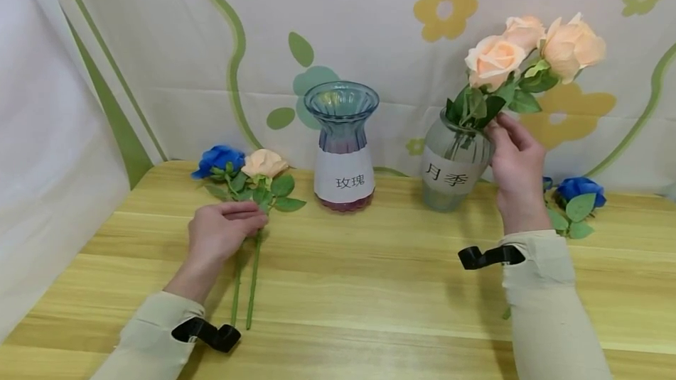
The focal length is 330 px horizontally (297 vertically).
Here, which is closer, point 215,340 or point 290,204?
point 215,340

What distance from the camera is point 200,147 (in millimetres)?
660

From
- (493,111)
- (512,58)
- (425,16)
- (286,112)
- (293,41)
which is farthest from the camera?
(286,112)

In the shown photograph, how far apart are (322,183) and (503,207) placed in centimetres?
26.5

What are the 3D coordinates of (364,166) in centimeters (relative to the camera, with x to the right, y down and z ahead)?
(4.1, -4.0, 50.4)

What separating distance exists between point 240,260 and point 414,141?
0.357 m

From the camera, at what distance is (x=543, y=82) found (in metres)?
0.414

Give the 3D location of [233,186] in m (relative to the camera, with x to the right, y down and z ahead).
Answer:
(-0.190, -0.007, 0.627)

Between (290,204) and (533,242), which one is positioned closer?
(533,242)

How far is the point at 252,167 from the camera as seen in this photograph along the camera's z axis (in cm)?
61.9

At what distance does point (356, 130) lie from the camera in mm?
459

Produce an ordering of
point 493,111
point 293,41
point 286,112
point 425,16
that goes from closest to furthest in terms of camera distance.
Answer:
point 493,111
point 425,16
point 293,41
point 286,112

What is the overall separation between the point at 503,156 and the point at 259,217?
0.348 metres

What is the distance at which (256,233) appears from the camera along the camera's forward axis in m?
0.545

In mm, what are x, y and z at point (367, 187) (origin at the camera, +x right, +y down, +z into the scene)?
(48, -5, 537)

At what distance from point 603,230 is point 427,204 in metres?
0.306

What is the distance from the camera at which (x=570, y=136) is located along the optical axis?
1.708ft

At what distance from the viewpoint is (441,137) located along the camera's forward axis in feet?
1.500

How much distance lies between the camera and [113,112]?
0.574m

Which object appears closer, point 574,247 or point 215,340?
point 215,340

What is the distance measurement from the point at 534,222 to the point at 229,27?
1.619 feet

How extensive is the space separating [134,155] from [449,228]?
1.928 feet

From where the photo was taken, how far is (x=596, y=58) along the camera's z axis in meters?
0.346
